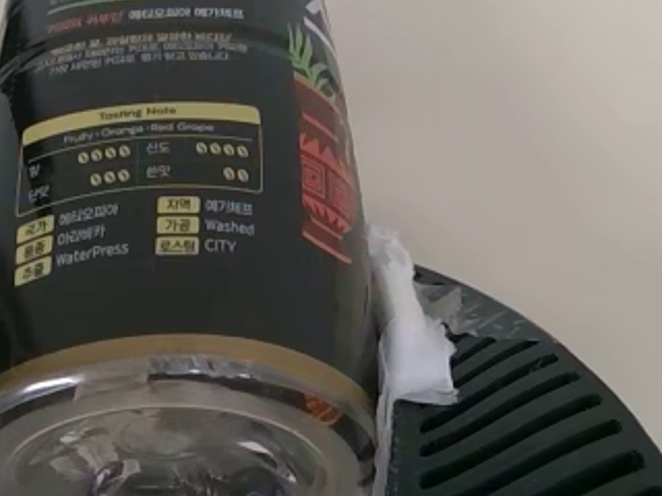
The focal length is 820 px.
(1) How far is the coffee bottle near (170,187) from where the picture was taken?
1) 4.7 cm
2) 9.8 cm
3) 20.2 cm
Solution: 2)
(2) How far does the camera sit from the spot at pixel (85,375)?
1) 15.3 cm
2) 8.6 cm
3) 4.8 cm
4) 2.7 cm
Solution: 2)
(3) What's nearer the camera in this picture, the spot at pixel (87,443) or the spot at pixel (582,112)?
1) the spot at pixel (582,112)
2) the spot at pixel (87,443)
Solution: 2)
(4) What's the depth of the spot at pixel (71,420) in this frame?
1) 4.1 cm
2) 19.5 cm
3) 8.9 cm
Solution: 3)
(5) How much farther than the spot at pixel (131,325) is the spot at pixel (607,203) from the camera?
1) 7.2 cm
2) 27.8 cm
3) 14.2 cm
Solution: 3)
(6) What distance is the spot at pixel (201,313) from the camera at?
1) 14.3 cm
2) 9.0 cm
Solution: 2)
